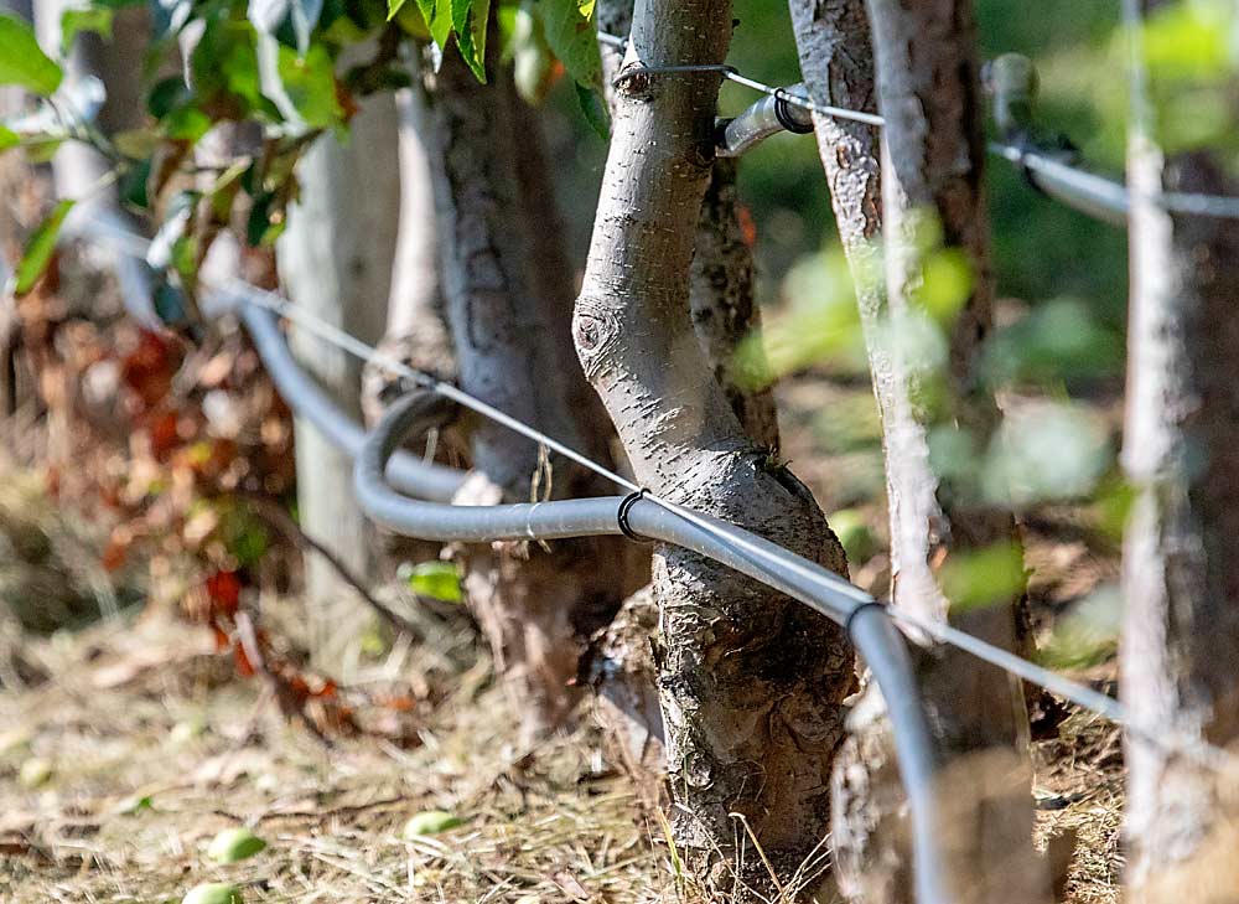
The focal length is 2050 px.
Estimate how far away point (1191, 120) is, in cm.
88.9
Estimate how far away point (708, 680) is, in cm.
122.0
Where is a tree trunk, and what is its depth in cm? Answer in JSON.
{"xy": [523, 385], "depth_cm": 157.5}
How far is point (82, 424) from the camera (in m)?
2.35
